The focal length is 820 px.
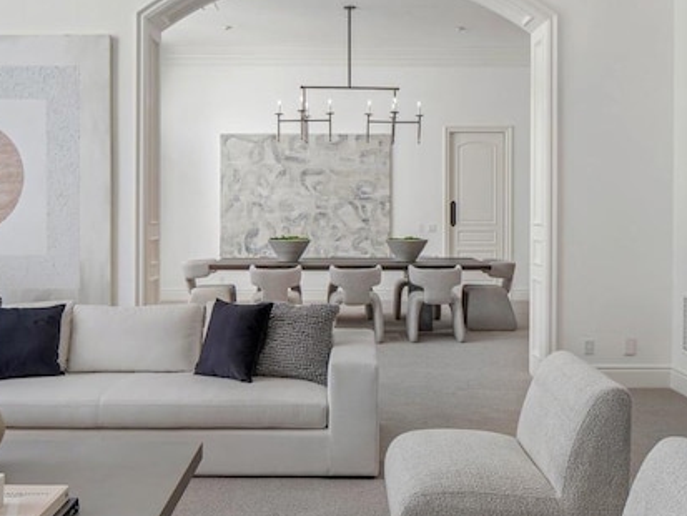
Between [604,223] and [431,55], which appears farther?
[431,55]

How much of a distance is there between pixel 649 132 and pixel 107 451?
14.3ft

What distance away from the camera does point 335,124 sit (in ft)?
35.3

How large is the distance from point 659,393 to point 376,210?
5.63 m

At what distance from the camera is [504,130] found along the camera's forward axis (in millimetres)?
10800

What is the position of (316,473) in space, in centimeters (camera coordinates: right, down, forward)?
(-12, 99, 381)

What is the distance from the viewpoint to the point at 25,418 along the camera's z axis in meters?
3.73

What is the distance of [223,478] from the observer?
12.4 ft

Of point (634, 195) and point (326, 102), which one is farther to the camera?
point (326, 102)

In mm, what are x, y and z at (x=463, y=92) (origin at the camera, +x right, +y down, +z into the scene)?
(1569, -2172, 10728)

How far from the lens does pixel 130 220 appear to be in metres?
5.57

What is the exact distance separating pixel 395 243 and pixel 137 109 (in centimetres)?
351

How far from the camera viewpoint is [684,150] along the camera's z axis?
5.54 metres

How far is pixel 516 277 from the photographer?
35.9 ft

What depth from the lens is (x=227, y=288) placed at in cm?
712

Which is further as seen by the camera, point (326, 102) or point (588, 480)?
point (326, 102)

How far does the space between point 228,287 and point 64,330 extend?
2.95 metres

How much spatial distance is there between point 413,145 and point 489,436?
25.9 ft

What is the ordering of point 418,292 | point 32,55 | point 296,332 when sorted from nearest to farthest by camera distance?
point 296,332, point 32,55, point 418,292

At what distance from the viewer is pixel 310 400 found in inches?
150

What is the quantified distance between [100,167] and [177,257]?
5234 millimetres

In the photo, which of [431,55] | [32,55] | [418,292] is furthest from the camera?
[431,55]

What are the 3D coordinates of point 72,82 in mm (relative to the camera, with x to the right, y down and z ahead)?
(-1842, -1192, 5484)
